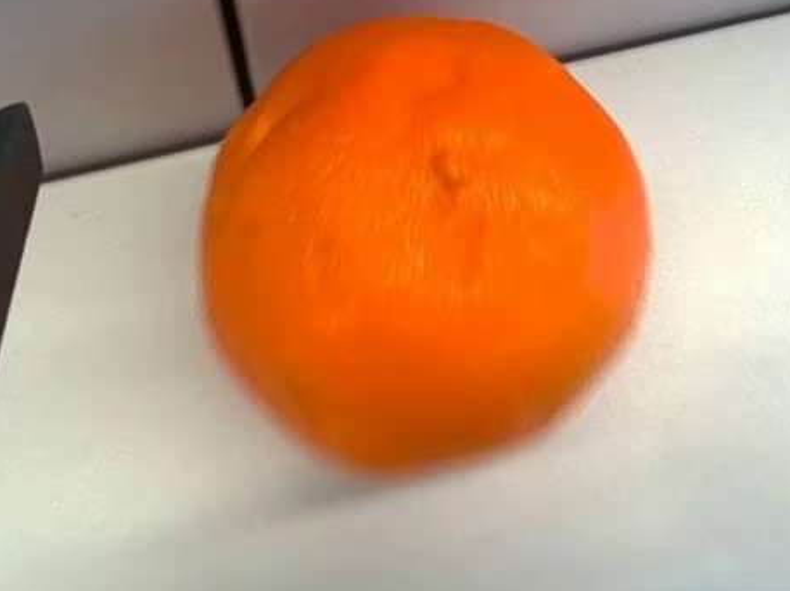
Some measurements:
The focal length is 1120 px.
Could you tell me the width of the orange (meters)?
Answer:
0.071 meters
